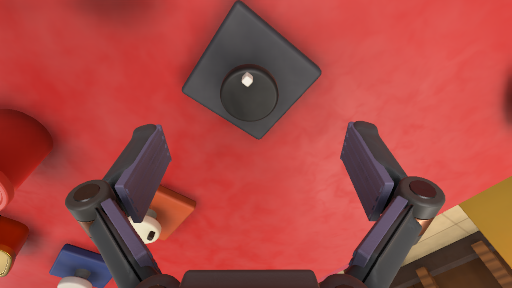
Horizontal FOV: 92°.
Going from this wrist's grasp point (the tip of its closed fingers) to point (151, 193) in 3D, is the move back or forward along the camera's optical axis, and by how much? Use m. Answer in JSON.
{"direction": "back", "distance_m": 0.019}

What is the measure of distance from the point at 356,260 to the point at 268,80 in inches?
6.93

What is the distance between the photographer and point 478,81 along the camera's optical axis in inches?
10.98

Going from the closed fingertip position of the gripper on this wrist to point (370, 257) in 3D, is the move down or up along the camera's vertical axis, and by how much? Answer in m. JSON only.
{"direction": "down", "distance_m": 0.035}

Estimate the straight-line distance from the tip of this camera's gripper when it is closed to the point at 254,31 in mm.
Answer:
141

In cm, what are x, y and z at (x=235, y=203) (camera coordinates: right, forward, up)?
(-3.3, 40.1, -9.6)

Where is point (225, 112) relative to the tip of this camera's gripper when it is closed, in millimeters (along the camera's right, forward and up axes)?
(-34, 146, 34)

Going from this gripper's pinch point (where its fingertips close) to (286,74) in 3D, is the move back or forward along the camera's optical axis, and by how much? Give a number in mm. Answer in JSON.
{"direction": "forward", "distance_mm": 120}

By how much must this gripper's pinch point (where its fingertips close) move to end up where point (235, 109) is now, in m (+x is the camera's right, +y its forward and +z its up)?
(-0.019, 0.104, 0.032)

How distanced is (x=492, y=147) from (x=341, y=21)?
28.0cm

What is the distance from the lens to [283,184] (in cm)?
37.5

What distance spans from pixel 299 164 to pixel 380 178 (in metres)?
0.26

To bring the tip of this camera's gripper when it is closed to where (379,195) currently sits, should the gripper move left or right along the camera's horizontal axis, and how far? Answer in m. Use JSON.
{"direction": "right", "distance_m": 0.049}

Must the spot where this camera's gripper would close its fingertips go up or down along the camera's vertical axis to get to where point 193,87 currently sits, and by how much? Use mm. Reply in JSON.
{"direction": "up", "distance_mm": 58}

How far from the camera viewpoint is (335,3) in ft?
0.77

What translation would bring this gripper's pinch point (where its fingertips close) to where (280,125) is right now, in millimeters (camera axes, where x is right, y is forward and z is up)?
(32, 177, 21)

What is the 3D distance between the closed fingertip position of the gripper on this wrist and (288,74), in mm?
143

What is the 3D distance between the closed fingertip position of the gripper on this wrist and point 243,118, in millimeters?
113

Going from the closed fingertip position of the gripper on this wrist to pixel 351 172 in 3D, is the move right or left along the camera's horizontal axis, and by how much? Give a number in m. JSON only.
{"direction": "right", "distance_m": 0.049}

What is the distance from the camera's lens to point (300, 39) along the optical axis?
25.3cm
